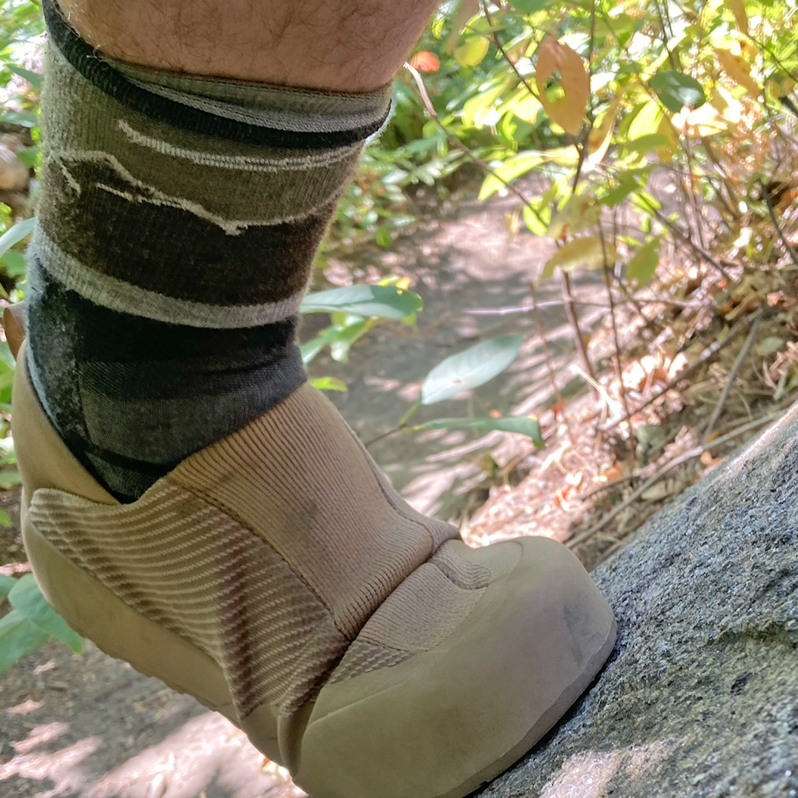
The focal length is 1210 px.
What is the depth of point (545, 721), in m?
0.416
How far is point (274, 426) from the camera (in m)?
0.449
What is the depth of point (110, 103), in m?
0.377
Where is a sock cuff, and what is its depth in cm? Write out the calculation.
Location: (264, 98)
Edge pixels: (107, 59), (385, 116)
Size in pixels = √((385 - 107)² + (116 - 59)²) = 284 px
Real size ≈ 8.8 cm
Distance from the camera = focal length · real size / size in pixels = 1210 · 8.8 / 284 = 37.5 cm
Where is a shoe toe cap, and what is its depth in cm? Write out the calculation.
Location: (462, 692)
Edge pixels: (317, 795), (599, 595)
Size in pixels = √((599 - 317)² + (795 - 595)²) = 346 px
Real size ≈ 12.0 cm
Distance from the camera = focal length · real size / size in pixels = 1210 · 12.0 / 346 = 42.0 cm
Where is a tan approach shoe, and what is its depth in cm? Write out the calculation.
Location: (317, 606)
Edge pixels: (22, 483), (567, 706)
Size in pixels = √((567 - 22)² + (706 - 483)²) = 589 px
Real size ≈ 21.8 cm
Distance from the camera = focal length · real size / size in pixels = 1210 · 21.8 / 589 = 44.8 cm
